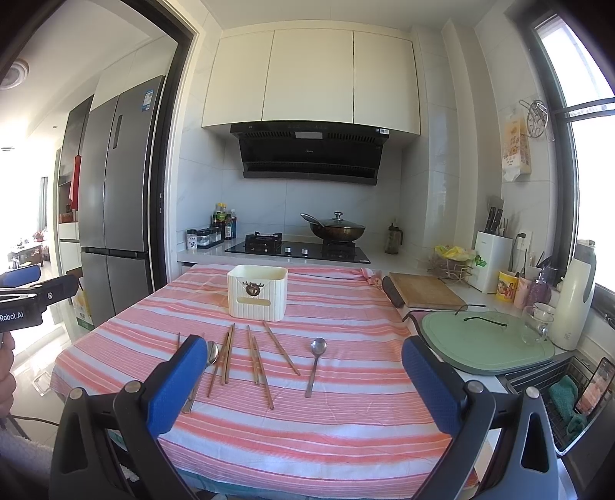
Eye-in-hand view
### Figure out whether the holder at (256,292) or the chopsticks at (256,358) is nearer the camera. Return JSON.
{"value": "chopsticks"}

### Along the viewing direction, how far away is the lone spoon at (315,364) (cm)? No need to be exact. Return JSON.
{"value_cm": 48}

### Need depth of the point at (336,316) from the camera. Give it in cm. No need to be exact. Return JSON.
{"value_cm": 70}

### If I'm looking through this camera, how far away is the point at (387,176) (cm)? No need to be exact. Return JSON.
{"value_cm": 147}

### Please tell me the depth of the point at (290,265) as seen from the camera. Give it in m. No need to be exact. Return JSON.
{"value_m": 1.06}

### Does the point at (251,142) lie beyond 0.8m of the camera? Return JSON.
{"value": true}

